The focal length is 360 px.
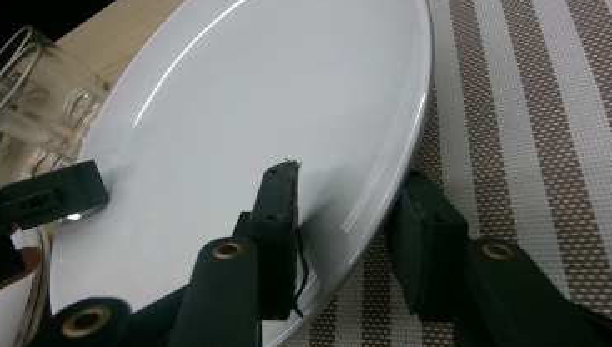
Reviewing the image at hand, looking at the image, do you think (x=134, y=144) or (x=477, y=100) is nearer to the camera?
(x=477, y=100)

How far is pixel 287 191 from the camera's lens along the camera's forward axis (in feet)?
0.272

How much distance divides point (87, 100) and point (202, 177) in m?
0.188

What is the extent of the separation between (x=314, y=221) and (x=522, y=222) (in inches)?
3.10

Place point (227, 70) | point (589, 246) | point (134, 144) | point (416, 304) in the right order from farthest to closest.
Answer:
point (134, 144) > point (227, 70) > point (589, 246) > point (416, 304)

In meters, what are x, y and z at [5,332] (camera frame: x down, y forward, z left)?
(0.113, 0.258, 0.212)

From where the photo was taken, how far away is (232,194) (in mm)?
140

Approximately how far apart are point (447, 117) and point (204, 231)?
0.113 metres

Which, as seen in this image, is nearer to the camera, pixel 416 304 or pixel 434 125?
pixel 416 304

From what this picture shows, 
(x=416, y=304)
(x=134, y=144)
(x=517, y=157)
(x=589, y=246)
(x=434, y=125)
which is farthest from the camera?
(x=134, y=144)

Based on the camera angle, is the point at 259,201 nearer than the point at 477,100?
Yes

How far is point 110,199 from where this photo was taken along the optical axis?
0.189 metres

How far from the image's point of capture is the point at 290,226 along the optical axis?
7.4 centimetres

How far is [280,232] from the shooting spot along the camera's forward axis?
7.2cm

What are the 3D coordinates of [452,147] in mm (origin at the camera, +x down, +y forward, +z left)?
(-11, 151, -62)

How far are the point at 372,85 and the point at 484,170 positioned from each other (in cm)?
6.8

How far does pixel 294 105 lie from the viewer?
0.453 feet

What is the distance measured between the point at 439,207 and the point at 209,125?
13.1 centimetres

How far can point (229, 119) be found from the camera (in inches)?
6.70

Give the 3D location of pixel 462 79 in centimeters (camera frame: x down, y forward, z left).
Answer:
(-4.3, 16.3, -7.1)

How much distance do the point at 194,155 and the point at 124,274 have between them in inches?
2.34

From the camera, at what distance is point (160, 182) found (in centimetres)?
17.7

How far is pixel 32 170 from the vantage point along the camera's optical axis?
331mm
